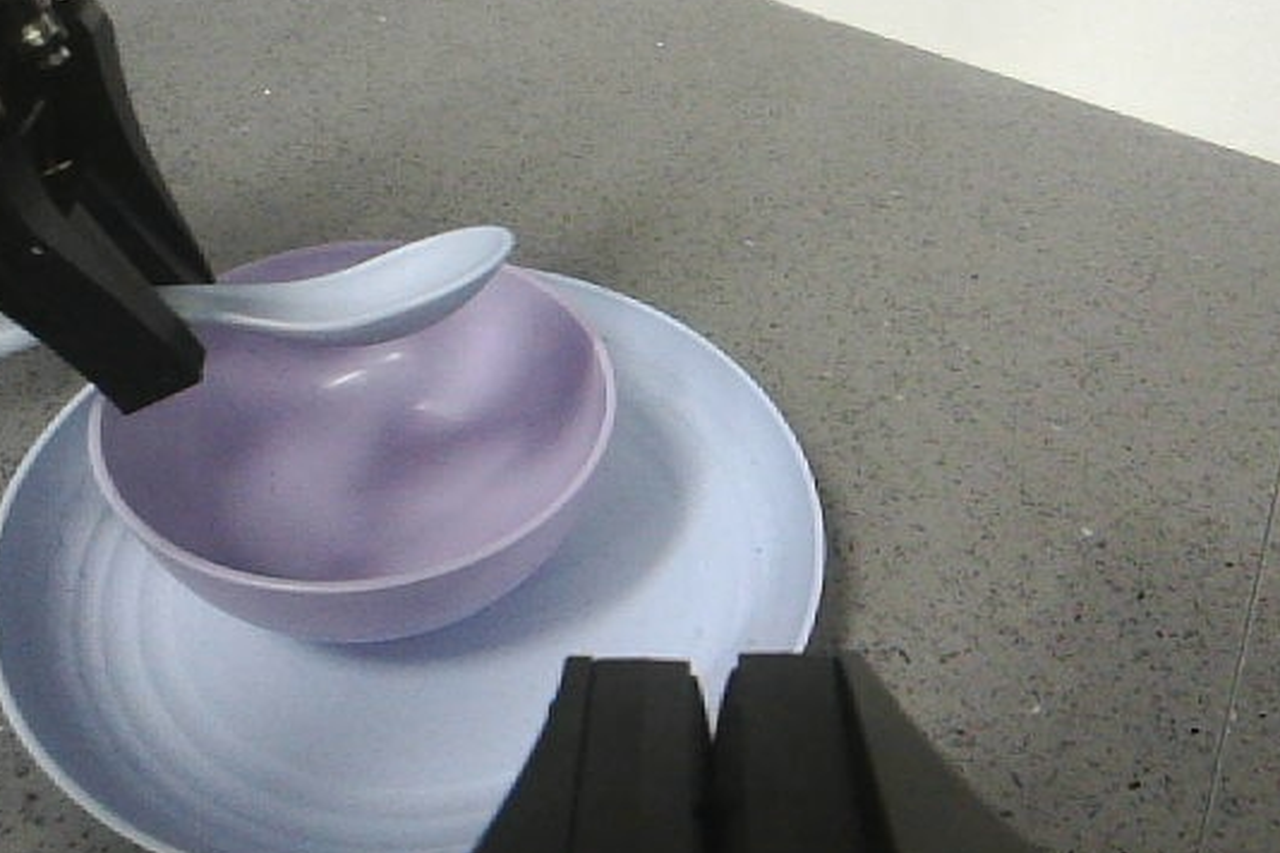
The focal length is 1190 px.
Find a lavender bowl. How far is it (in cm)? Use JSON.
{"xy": [358, 489], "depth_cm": 35.6}
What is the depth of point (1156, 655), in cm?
36.0
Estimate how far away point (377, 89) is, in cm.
54.9
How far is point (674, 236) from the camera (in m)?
0.490
